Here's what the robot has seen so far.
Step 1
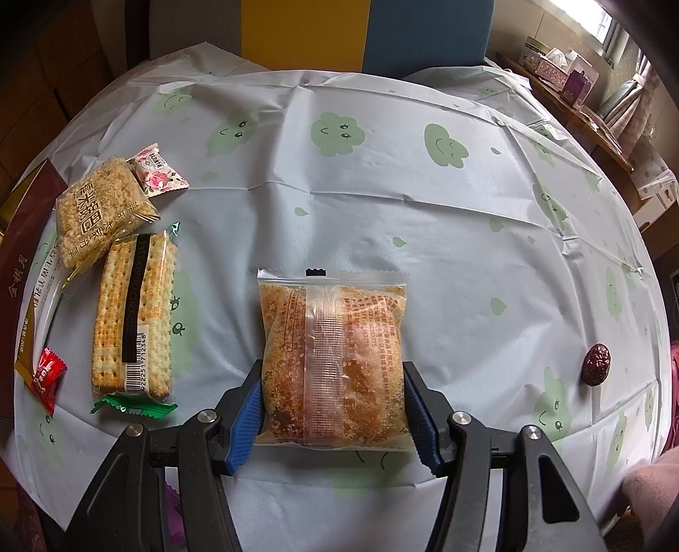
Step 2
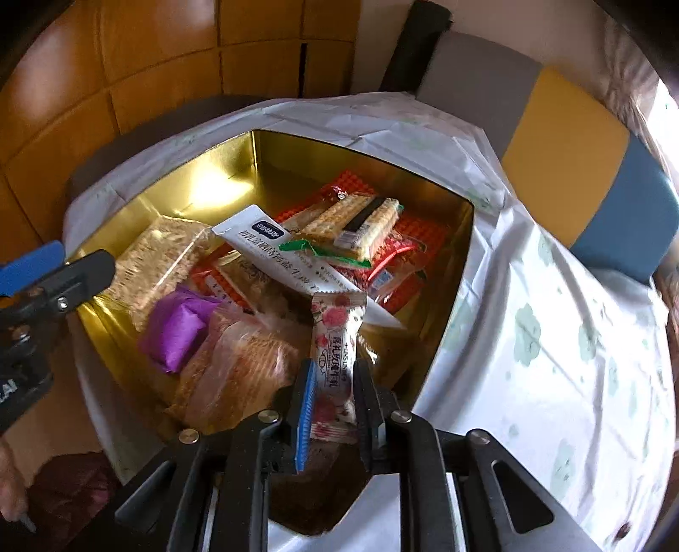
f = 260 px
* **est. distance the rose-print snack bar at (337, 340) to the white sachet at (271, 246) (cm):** 8.4
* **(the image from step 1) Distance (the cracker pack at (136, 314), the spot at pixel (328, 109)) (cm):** 22.6
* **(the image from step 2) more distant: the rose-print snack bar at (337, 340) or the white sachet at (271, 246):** white sachet
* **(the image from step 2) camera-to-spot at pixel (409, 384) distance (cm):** 13.4
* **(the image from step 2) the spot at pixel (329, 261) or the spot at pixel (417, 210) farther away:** spot at pixel (417, 210)
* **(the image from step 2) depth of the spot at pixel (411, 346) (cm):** 16.6
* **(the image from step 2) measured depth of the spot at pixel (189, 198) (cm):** 24.5
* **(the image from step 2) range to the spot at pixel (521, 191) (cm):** 64.2
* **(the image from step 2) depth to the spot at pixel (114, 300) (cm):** 15.0
